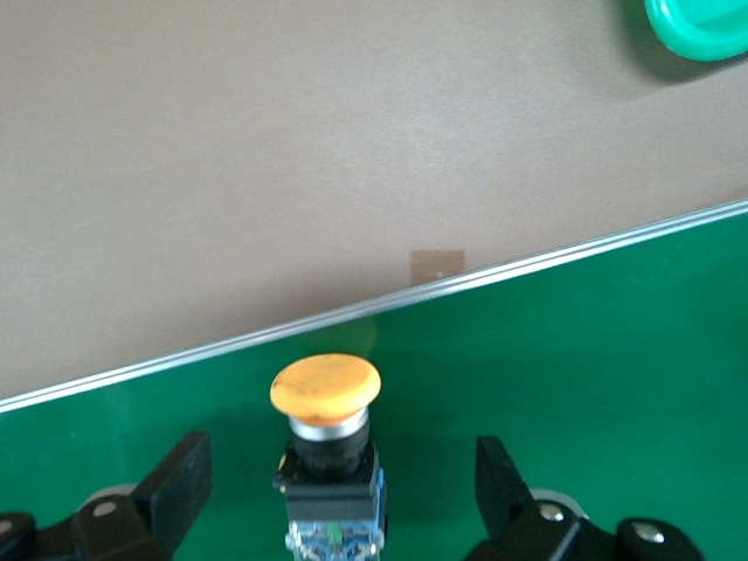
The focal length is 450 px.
<question>Which side of the green tray seen at (596,353) would you tap to send it toward the middle of the picture, right or left?</question>
<answer>right</answer>
<question>Hooking the green tray seen at (596,353) and towing it leftward across the picture would take it which way, away from the centre or toward the centre?</question>
<answer>toward the centre</answer>
